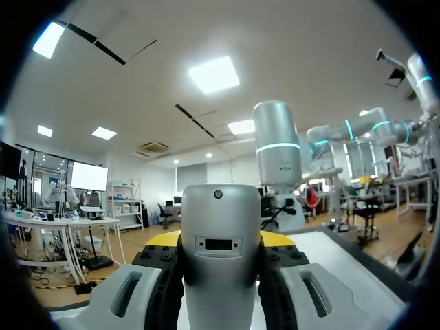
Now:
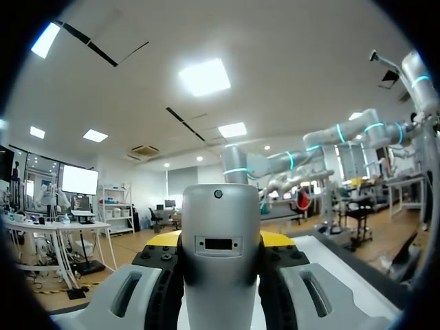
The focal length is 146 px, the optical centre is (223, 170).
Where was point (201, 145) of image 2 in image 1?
[211, 142]
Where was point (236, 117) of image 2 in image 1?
[245, 114]
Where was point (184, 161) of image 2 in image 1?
[194, 157]
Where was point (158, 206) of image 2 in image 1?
[167, 202]
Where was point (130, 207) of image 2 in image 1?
[139, 204]
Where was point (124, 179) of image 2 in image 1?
[133, 175]
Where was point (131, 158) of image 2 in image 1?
[140, 155]
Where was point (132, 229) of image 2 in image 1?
[141, 225]
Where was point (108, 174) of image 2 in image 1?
[117, 171]
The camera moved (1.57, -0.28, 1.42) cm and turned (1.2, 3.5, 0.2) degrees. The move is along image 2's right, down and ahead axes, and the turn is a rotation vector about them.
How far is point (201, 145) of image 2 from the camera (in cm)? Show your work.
Match in image 1: (211, 142)
Lens distortion: small
With the camera's turn undone = (211, 142) rotated by (-1.2, -3.5, -0.2) degrees = (202, 145)
Shift in x = 202 − 201 = 1 px, too small to triangulate
Depth ≈ 423.6 cm
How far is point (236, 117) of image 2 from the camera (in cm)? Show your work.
Match in image 1: (245, 114)
Lens distortion: small
With the camera's turn undone = (245, 114) rotated by (-1.2, -3.5, -0.2) degrees = (236, 118)
Shift in y = 118 − 117 = 1 px, too small to triangulate
Depth ≈ 294.1 cm
